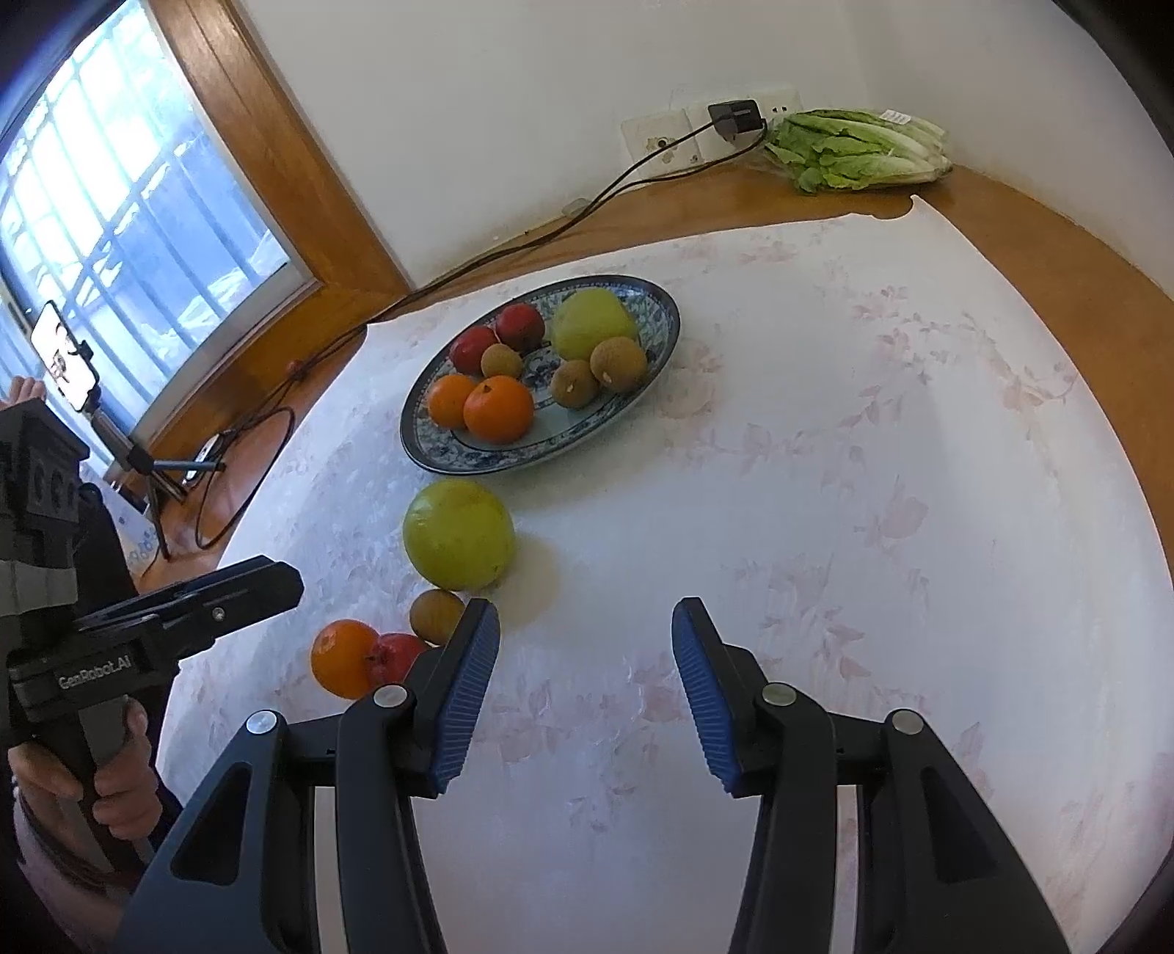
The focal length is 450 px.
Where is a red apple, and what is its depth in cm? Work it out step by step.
Pixel: (519, 326)
Opposite edges: (499, 338), (541, 317)
Size in pixels = sqrt((541 - 499)^2 + (338 - 317)^2) = 47 px
Physical size: about 2.9 cm
Depth = focal length * physical size / size in pixels = 450 * 2.9 / 47 = 27.8 cm
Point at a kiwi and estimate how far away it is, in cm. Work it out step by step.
Pixel: (572, 385)
Opposite edges: (563, 363), (582, 407)
Size in pixels = sqrt((582 - 563)^2 + (407 - 363)^2) = 48 px
Physical size: about 2.4 cm
Depth = focal length * physical size / size in pixels = 450 * 2.4 / 48 = 22.5 cm
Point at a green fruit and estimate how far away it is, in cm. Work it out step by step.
Pixel: (458, 531)
Opposite edges: (458, 478), (458, 590)
Size in pixels = 590 - 478 = 112 px
Physical size: about 4.3 cm
Depth = focal length * physical size / size in pixels = 450 * 4.3 / 112 = 17.3 cm
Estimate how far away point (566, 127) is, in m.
0.42
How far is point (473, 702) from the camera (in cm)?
9.0
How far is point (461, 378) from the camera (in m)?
0.24
